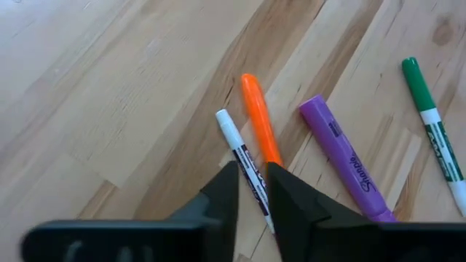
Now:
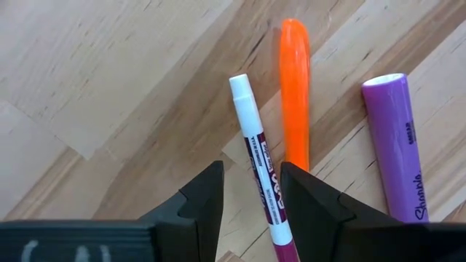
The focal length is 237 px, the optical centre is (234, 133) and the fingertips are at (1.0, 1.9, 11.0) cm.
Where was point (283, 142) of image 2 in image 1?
[260, 151]
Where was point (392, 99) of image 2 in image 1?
[318, 109]
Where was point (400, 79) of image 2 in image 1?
[317, 96]
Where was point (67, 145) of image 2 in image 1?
[105, 179]
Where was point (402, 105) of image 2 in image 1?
[323, 111]
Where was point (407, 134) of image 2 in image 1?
[332, 130]
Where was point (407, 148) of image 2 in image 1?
[338, 140]
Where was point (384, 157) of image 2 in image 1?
[331, 152]
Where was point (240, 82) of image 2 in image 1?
[223, 114]
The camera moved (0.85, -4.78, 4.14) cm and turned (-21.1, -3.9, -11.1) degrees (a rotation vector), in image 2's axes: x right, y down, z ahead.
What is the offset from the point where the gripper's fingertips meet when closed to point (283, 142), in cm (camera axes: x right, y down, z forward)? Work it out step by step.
In image 1: (260, 151)
Lens distortion: small
Without the rotation = (260, 151) rotated by (21.1, 3.9, 11.1) degrees = (282, 69)
Disparity in y = 69 − 142 = -73 px
Pixels from centre = 69 − 133 = -64 px
Depth = (focal length × move down − pixels from centre × move ahead) / disparity = (237 × (-4.78) − (-64) × 4.14) / (-73) = (-1132.86 − (-264.96)) / (-73) = -867.9 / (-73) = 11.9 cm
Right of the camera = (x − centre x) × depth / focal length = (283 − 234) × 11.9 / 237 = 2.5 cm
Down from the camera = (y − centre y) × depth / focal length = (142 − 133) × 11.9 / 237 = 0.5 cm
From the fingertips = (right, down, depth) − fingertips = (2.5, 0.5, 11.9) − (1.0, 1.9, 11.0) = (1.5, -1.4, 0.9) cm
Is that point where the fingertips would close? maybe
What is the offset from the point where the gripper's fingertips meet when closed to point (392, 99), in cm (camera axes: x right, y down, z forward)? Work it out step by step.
In image 1: (318, 109)
Lens distortion: small
Without the rotation = (318, 109) rotated by (21.1, 3.9, 11.1) degrees = (359, 33)
Disparity in y = 33 − 99 = -66 px
Pixels from centre = 33 − 133 = -100 px
Depth = (focal length × move down − pixels from centre × move ahead) / disparity = (237 × (-4.78) − (-100) × 4.14) / (-66) = (-1132.86 − (-414)) / (-66) = -718.86 / (-66) = 10.9 cm
Right of the camera = (x − centre x) × depth / focal length = (392 − 234) × 10.9 / 237 = 7.3 cm
Down from the camera = (y − centre y) × depth / focal length = (99 − 133) × 10.9 / 237 = -1.6 cm
From the fingertips = (right, down, depth) − fingertips = (7.3, -1.6, 10.9) − (1.0, 1.9, 11.0) = (6.3, -3.5, -0.1) cm
Is that point where the fingertips would close? no
